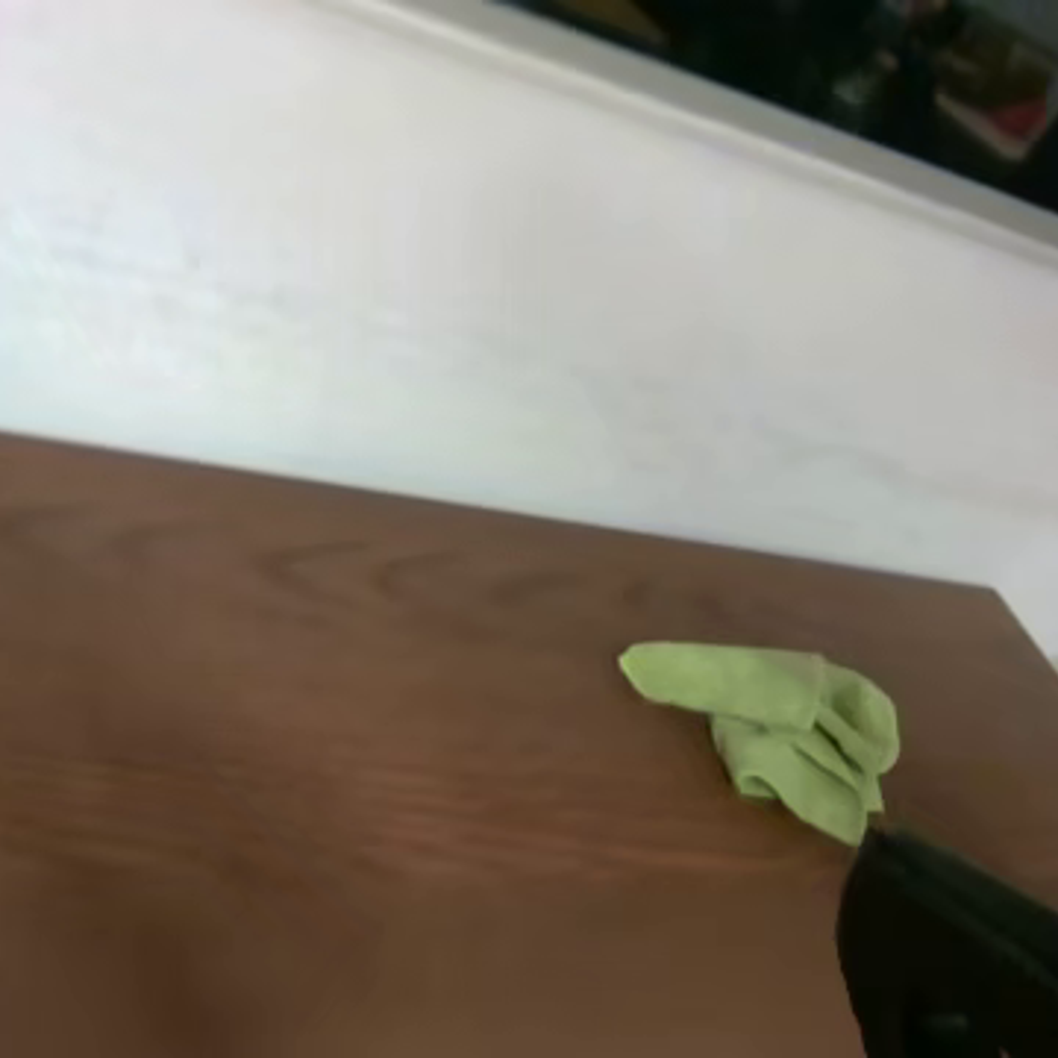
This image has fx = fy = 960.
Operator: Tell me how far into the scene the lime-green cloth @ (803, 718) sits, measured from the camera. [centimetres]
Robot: 76.6cm
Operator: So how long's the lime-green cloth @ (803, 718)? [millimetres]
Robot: 236mm
